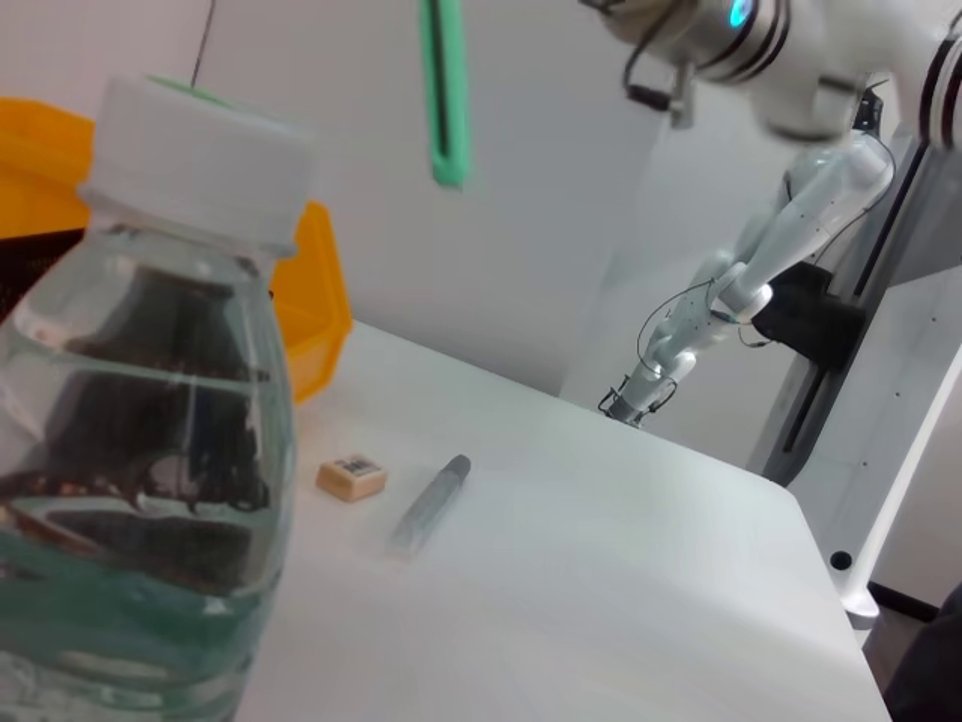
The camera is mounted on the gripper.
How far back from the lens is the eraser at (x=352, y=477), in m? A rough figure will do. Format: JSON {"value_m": 0.45}
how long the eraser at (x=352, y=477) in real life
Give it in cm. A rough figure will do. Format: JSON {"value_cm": 3}
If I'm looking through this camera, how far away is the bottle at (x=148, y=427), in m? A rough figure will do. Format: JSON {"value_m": 0.13}
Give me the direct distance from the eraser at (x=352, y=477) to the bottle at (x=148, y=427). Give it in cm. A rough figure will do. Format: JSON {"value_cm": 32}
